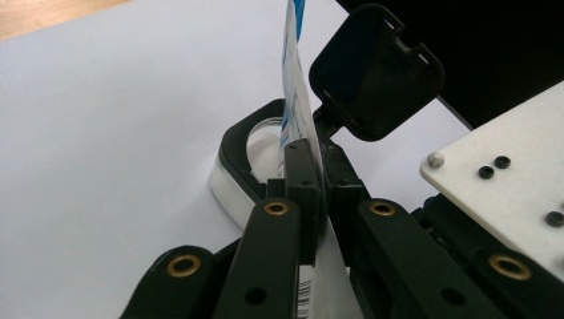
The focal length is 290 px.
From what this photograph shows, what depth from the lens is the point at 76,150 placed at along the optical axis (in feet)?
0.752

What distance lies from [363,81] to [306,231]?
139 mm

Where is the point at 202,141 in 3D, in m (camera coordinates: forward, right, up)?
(0.269, -0.074, 0.017)

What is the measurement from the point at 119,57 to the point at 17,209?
15.4 cm

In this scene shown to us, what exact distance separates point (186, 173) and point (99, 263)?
0.092 meters

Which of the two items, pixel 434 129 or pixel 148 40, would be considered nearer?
pixel 148 40

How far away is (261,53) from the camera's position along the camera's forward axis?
0.338 meters

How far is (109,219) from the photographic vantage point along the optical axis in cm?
21.8

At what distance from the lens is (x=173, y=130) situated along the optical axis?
0.864ft

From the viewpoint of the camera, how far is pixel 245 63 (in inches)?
12.75

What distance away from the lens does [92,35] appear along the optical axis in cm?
27.5

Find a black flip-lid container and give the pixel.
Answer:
(260, 153)

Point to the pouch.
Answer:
(297, 113)

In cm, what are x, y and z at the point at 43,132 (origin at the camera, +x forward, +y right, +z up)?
(22.6, -18.9, 2.2)

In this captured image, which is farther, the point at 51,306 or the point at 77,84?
the point at 77,84

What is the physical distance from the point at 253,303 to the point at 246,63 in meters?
0.306

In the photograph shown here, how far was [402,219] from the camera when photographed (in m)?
0.069

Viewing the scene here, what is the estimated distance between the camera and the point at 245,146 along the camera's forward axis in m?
0.188

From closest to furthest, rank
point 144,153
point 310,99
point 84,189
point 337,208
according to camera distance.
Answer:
point 337,208 < point 84,189 < point 144,153 < point 310,99
